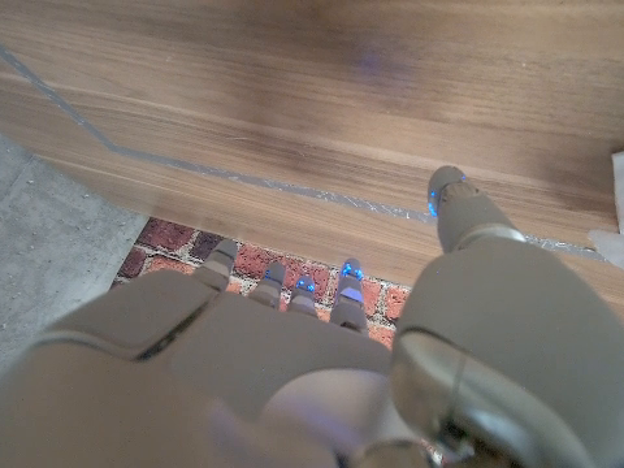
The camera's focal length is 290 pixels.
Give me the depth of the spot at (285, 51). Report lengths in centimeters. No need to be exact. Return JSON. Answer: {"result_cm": 16}
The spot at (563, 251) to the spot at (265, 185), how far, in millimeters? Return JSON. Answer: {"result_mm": 294}
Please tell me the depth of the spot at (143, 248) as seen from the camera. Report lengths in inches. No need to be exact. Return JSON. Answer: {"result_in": 24}
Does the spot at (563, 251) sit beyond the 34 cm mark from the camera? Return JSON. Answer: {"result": false}
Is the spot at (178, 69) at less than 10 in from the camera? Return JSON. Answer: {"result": true}
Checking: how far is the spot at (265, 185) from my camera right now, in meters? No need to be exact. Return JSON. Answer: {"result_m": 0.32}
